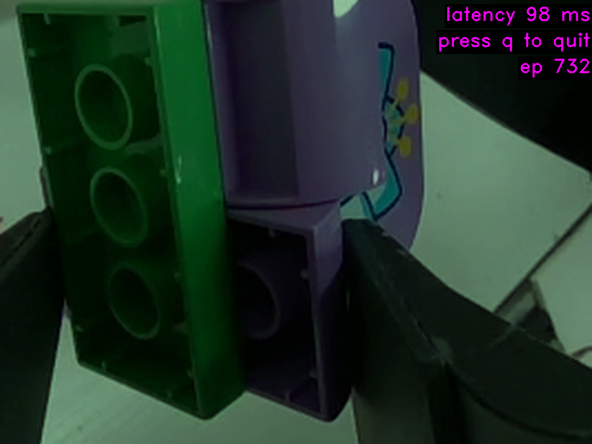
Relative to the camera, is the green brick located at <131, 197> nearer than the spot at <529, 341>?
nope
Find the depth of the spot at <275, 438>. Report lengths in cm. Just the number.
40.0
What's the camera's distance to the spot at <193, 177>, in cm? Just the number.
12.3
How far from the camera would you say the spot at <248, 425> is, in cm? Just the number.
38.9
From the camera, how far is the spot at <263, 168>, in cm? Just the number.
12.7
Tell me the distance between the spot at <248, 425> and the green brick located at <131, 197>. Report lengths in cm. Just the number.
27.1
